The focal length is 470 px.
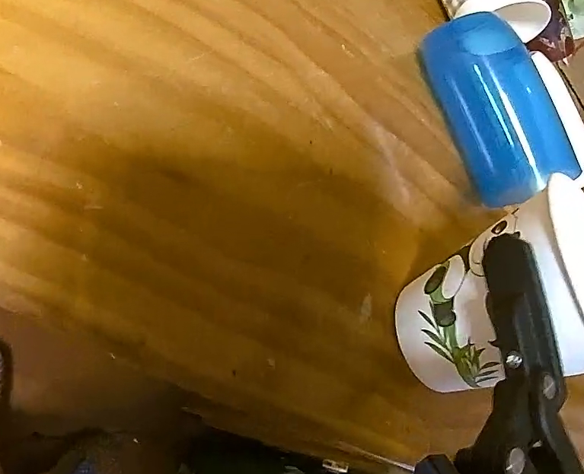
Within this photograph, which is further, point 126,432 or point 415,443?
point 126,432

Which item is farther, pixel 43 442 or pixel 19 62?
pixel 43 442

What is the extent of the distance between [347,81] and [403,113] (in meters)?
0.039

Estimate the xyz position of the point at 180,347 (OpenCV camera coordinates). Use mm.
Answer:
(-34, 34, 139)

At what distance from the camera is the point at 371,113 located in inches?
8.59

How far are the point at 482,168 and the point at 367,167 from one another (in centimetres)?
7.5

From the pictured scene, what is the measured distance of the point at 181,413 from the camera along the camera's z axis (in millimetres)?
844

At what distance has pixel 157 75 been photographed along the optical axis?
0.155m

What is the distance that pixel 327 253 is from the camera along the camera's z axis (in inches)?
7.16

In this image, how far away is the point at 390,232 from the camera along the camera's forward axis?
0.207m

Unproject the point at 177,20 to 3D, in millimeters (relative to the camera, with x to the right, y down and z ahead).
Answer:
(-42, -87, 165)

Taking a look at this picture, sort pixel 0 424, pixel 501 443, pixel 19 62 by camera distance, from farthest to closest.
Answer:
1. pixel 0 424
2. pixel 19 62
3. pixel 501 443

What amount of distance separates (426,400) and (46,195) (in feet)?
0.586

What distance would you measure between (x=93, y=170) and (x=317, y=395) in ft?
0.365

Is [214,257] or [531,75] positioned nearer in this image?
[214,257]

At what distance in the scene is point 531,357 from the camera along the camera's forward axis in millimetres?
119

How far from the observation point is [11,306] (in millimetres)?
113

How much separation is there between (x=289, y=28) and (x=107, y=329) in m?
0.152

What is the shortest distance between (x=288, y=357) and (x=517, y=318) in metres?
0.080

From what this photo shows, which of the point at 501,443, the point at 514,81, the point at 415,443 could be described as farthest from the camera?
the point at 514,81

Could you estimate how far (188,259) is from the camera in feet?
0.482

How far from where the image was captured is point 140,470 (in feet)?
2.525

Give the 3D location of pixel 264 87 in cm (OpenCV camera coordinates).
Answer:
(-1.0, -6.1, 18.2)
